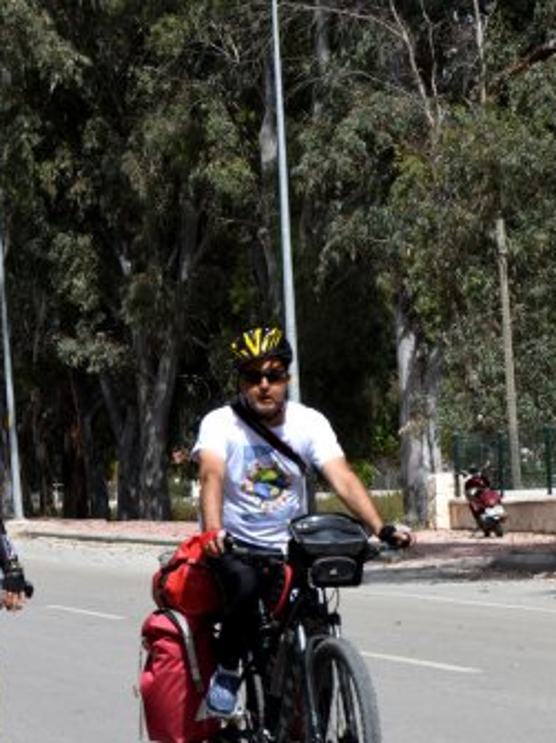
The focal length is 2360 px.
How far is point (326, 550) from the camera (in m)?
8.195
